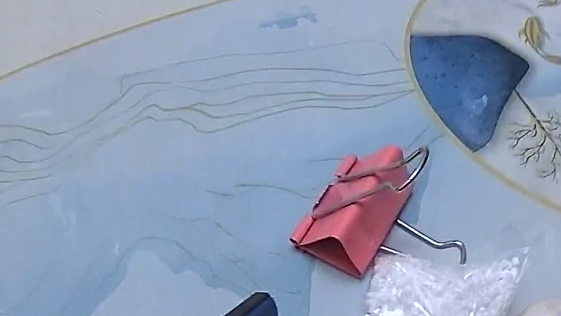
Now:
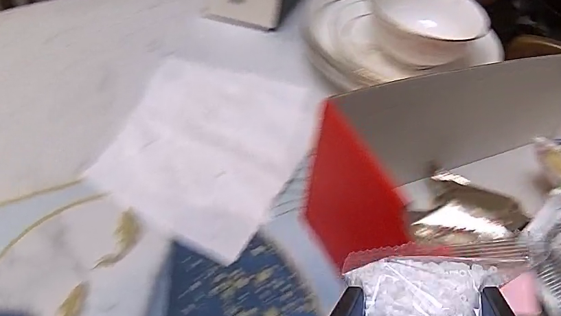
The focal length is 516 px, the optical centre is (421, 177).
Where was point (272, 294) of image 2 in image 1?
out of view
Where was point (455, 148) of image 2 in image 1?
out of view
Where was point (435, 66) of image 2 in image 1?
out of view
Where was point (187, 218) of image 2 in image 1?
out of view
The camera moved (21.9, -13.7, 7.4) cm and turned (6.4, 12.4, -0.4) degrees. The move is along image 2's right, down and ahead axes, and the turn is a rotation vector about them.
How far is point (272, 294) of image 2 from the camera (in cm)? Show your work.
Same point in image 1: out of view, so can't triangulate
Depth ≈ 31.4 cm
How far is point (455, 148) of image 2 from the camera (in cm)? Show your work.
Same point in image 1: out of view, so can't triangulate
Depth ≈ 41.6 cm
